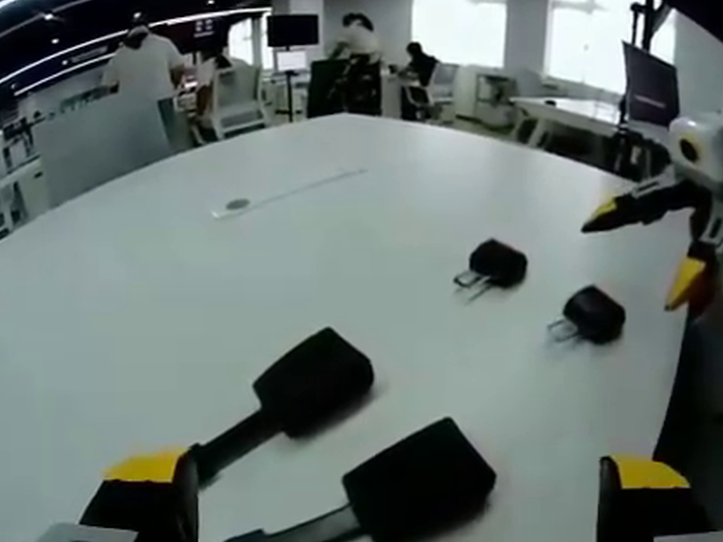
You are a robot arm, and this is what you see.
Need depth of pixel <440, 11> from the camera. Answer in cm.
424.5 centimeters or so.
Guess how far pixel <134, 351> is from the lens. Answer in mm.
The camera is 289 millimeters from pixel <134, 351>.
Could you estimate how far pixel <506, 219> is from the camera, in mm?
469 millimeters from the camera.
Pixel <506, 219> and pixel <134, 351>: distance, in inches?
approx 18.5 inches
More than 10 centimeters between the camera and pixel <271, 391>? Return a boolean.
True
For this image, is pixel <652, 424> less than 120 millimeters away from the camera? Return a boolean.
False
